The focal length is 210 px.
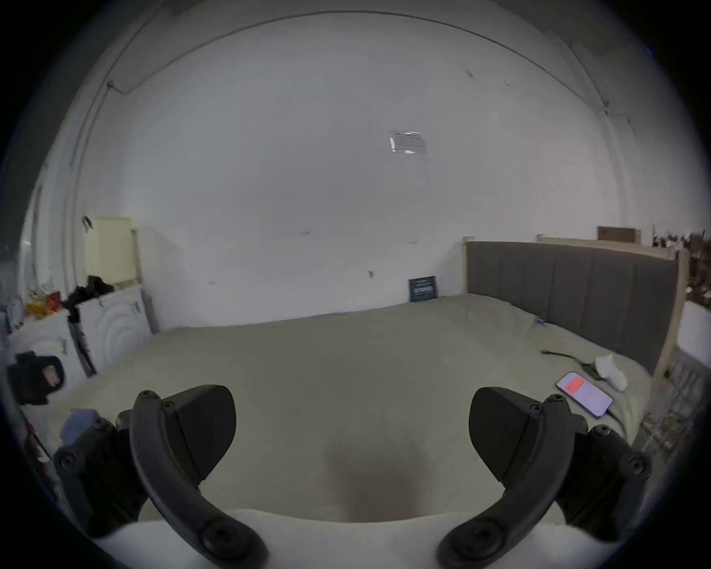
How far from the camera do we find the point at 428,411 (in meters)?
0.377

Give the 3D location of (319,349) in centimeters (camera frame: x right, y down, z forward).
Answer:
(-12.8, 22.9, 71.8)

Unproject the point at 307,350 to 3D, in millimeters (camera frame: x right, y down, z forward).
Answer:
(-174, 235, 716)

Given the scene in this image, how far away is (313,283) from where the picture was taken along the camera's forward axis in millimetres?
1162

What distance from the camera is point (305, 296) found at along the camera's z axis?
3.833 feet

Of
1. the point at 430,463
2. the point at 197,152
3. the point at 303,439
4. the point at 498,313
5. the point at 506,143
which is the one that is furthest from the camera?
the point at 506,143

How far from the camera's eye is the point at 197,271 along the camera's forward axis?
1083mm

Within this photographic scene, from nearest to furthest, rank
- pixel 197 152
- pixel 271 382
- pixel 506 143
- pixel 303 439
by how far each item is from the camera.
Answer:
pixel 303 439 → pixel 271 382 → pixel 197 152 → pixel 506 143

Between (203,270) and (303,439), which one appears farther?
(203,270)

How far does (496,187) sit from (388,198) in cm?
82.4

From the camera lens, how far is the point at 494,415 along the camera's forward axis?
0.064m

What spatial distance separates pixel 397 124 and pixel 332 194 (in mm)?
629

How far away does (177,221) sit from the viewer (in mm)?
1013

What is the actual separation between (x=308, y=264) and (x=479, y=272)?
3.093ft

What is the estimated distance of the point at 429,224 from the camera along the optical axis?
116.7 centimetres

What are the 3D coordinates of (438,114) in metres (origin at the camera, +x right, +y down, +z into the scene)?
(0.559, -1.152, 1.039)

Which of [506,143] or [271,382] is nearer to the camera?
[271,382]

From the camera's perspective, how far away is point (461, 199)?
1155 mm

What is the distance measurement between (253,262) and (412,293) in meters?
0.946

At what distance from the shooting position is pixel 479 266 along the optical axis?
100.9 centimetres

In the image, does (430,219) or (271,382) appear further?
(430,219)

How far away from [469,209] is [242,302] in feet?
4.991

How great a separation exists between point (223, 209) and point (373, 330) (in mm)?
1089
